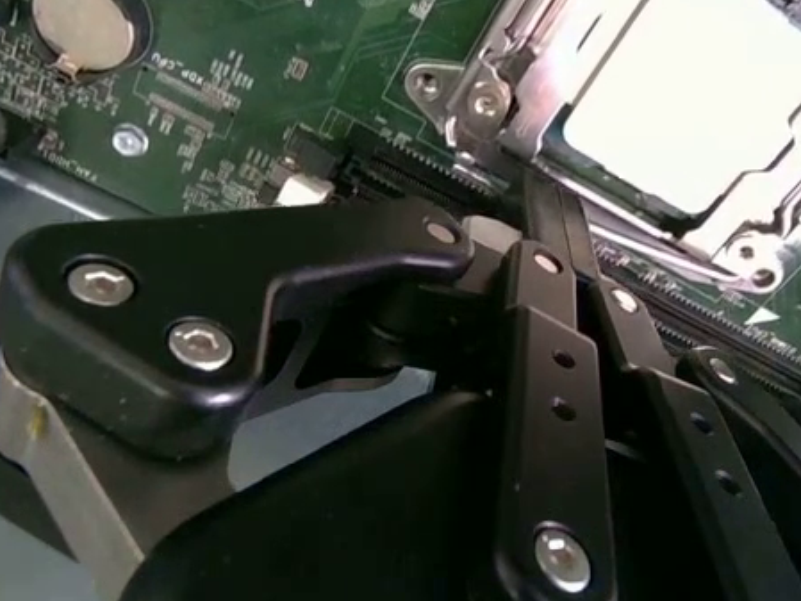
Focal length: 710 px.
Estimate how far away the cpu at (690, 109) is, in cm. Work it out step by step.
Physical size: about 4.4 cm
Edges: (638, 187), (765, 0)
Size in pixels = sqrt((765 - 638)^2 + (187 - 0)^2) = 226 px
Depth = focal length * physical size / size in pixels = 710 * 4.4 / 226 = 13.8 cm
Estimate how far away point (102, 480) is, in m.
0.07
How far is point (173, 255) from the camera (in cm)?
8.1
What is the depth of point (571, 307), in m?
0.11
